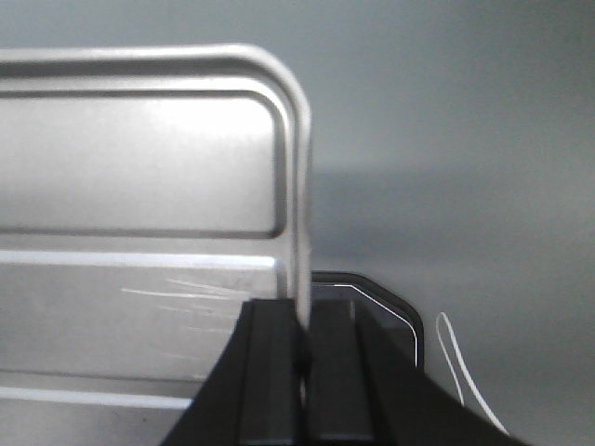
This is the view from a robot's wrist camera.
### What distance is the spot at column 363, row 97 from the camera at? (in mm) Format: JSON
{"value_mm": 943}

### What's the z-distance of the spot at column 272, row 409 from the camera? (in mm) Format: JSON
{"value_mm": 76}

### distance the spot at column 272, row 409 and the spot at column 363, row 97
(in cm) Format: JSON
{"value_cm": 91.6}

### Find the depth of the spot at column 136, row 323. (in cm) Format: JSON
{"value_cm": 12.3}

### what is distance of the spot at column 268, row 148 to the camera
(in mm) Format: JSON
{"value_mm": 112}

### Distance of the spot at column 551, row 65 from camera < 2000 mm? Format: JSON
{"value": true}

